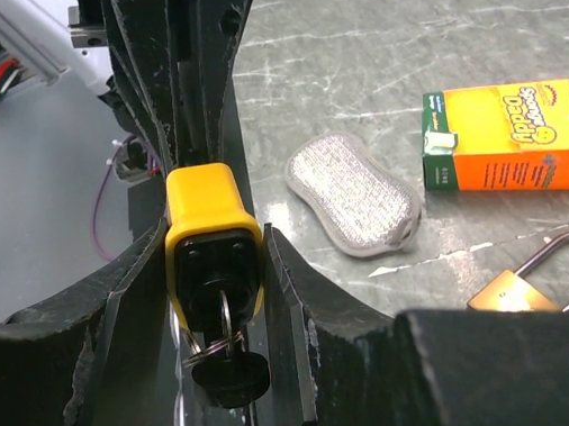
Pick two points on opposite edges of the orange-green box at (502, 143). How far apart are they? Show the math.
Physical size ~ 9.3 cm
Endpoints: (502, 86), (503, 189)
Apparent size = sqrt((503 - 502)**2 + (189 - 86)**2) = 103 px
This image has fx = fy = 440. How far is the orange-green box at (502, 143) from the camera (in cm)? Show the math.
Distance = focal length * physical size / apparent size = 440 * 9.3 / 103 = 39.7 cm
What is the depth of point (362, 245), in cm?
42.3
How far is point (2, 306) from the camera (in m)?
0.590
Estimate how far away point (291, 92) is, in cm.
57.1
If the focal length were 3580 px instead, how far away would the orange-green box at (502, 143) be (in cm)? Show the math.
Distance = focal length * physical size / apparent size = 3580 * 9.3 / 103 = 323.2 cm
